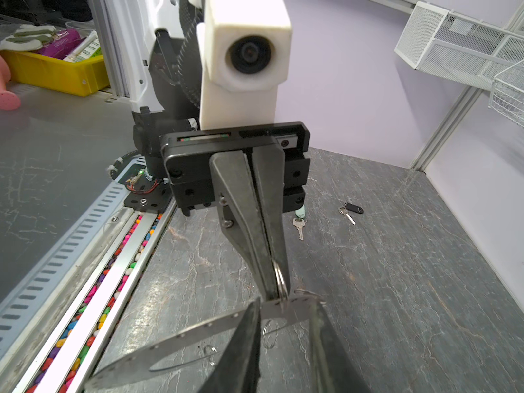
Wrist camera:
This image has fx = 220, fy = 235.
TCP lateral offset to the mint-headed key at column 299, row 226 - 37 mm right
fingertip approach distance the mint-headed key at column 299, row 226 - 320 mm
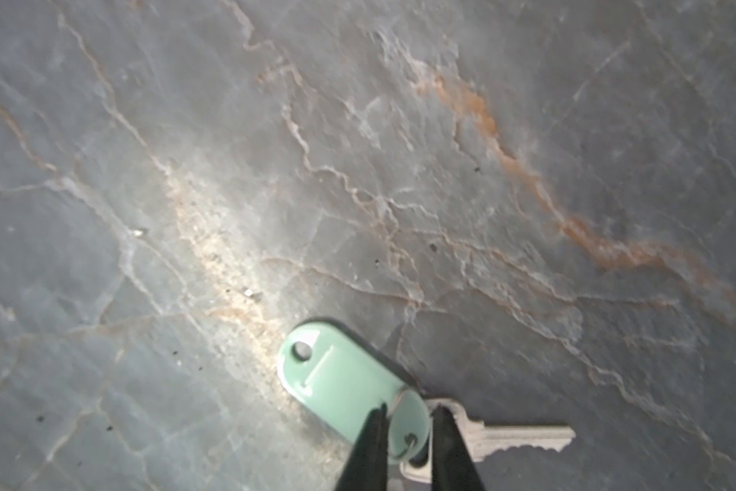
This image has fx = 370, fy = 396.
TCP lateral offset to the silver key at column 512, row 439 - 33 mm right
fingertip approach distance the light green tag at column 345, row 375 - 14 mm
